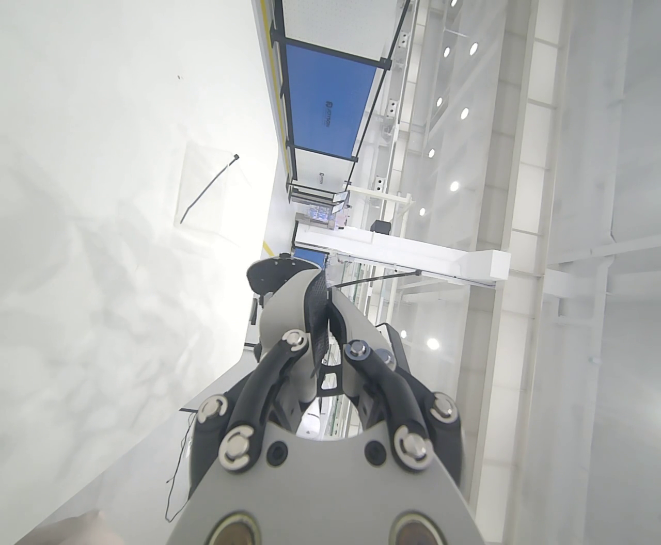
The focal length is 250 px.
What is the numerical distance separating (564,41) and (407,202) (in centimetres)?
278.8

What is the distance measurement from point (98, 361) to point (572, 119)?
14.217 feet

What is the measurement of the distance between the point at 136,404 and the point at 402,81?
6.22 m

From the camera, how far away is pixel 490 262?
9.143 feet

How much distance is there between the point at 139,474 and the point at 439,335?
3.88 m

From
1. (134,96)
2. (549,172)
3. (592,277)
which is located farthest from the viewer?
(549,172)

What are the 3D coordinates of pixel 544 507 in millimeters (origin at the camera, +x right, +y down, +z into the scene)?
(2294, 2300, 2274)

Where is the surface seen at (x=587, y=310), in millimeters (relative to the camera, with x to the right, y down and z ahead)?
(2580, 217, 2224)

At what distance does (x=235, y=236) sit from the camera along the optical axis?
0.43m

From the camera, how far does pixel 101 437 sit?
19.7 centimetres

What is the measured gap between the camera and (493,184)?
10.938 ft

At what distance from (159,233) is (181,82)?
0.475ft

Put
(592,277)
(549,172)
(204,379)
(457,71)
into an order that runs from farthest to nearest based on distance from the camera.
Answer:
(457,71), (549,172), (592,277), (204,379)

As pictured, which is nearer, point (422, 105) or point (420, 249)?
point (420, 249)

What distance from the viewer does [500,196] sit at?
3.33m

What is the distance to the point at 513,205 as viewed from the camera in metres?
2.82

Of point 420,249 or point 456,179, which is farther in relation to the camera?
point 456,179

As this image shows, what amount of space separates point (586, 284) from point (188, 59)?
134.55 inches

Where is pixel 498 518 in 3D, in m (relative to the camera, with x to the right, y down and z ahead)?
(2.090, 2.800, 2.679)

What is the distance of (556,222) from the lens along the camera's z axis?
2637mm

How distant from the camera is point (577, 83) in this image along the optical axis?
251.3 cm

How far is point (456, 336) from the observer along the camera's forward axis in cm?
347.2
